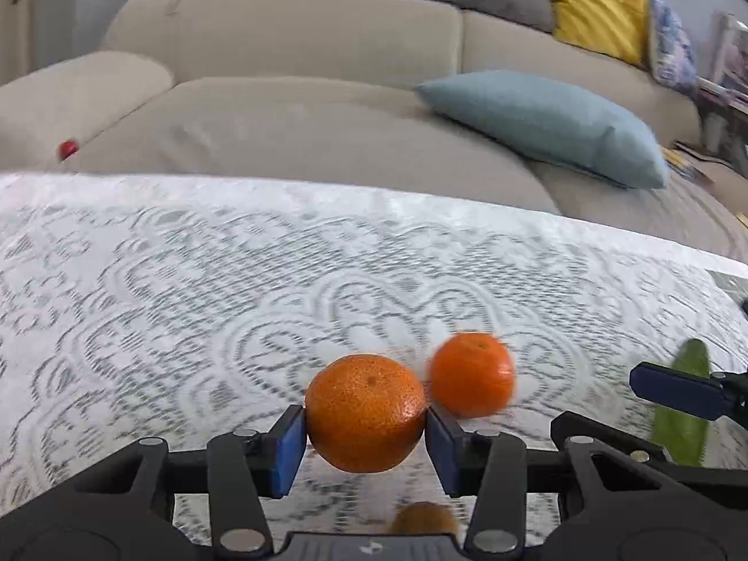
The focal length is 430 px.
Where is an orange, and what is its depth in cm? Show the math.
Position in the image: (366, 405)
Edge pixels: (305, 413), (424, 413)
Size in pixels = 424 - 305 = 119 px
Real size ~ 4.0 cm
Depth = focal length * real size / size in pixels = 430 * 4.0 / 119 = 14.5 cm
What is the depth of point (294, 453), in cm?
12.1
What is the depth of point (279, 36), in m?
0.919
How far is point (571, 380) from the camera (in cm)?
25.9
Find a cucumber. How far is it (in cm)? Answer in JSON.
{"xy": [683, 433], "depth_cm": 18.9}
